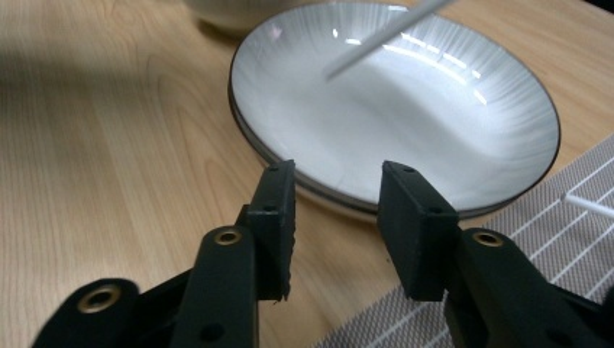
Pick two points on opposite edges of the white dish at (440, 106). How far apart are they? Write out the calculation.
Actual size: about 17.1 cm
Edge pixels: (230, 104), (555, 114)
Apparent size = sqrt((555 - 230)^2 + (114 - 104)^2) = 325 px
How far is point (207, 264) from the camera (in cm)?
6.2
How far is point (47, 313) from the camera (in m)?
0.125
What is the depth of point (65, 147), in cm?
17.8
